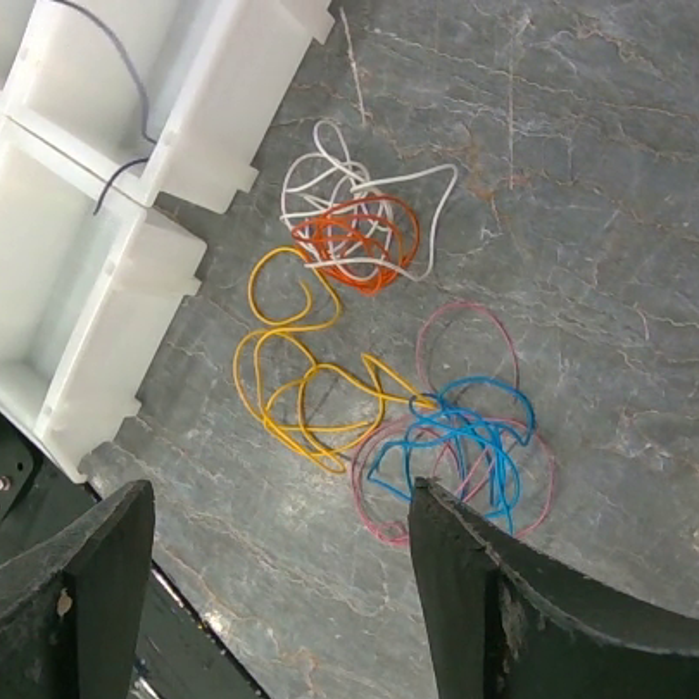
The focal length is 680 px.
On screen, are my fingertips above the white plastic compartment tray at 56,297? no
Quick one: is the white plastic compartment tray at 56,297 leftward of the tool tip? yes
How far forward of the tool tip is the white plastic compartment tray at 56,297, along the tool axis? 284 mm
